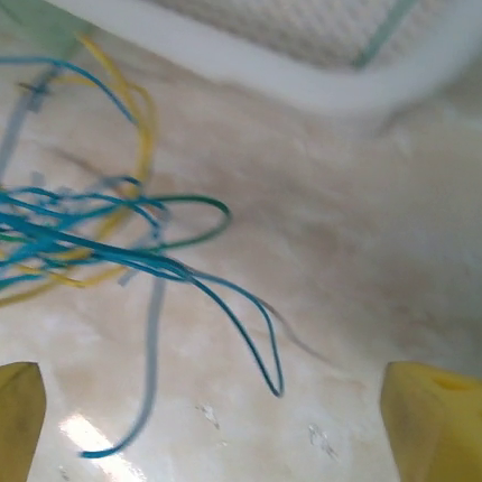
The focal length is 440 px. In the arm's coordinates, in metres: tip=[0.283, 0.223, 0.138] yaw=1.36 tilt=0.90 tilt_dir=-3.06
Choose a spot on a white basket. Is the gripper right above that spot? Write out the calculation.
White basket: pixel (346, 30)
Where the gripper would land: (303, 392)
Offset right in the picture: about 0.043 m
Offset up in the picture: about 0.188 m
Picture right, in the arm's axes = (cos(yaw), sin(yaw)) = (cos(1.36), sin(1.36)) = (0.209, 0.978)
Picture up, in the arm's axes = (-sin(yaw), cos(yaw)) = (-0.978, 0.209)
Move = offset right * picture right + offset up * picture up = 0.043 * (0.209, 0.978) + 0.188 * (-0.978, 0.209) = (-0.175, 0.081) m
Goal = tip + move = (0.283, 0.223) + (-0.175, 0.081) = (0.108, 0.304) m
Length of the move = sqrt((-0.175)^2 + 0.081^2) = 0.193 m
Lined up (within 0.02 m)? 0.193 >= 0.02, so no
